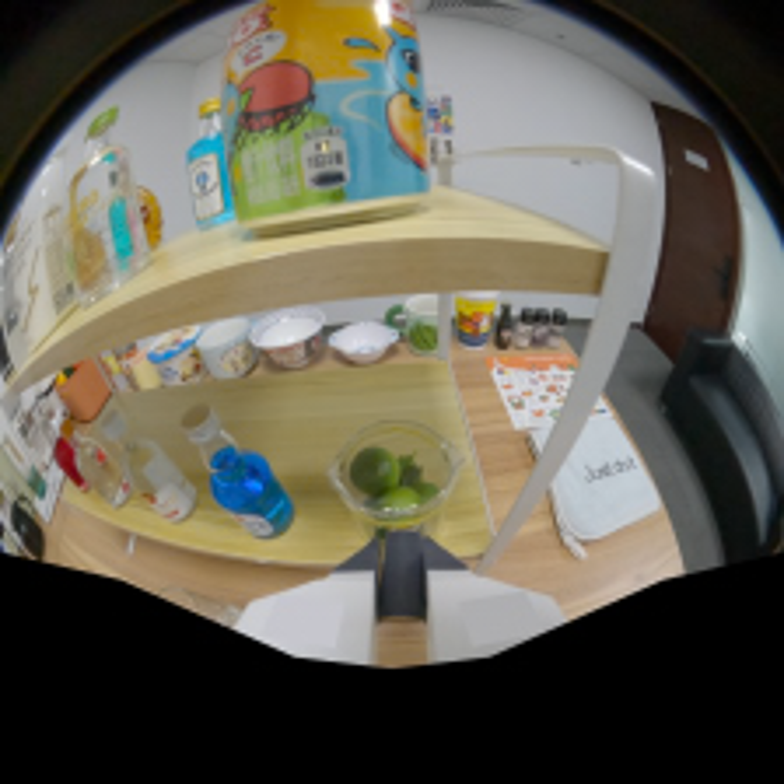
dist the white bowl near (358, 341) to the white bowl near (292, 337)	5.1 inches
